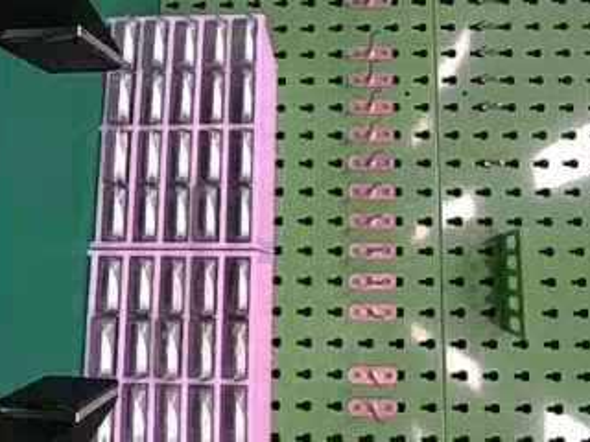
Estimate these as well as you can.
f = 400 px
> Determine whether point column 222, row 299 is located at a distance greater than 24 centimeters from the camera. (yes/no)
Yes.
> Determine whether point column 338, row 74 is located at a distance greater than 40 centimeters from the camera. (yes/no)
Yes.
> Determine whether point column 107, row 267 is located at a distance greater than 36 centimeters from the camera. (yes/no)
Yes.
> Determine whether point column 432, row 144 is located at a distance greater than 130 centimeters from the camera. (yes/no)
No.
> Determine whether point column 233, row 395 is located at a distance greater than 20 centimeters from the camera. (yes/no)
Yes.
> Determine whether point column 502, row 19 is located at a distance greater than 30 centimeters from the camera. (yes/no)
Yes.
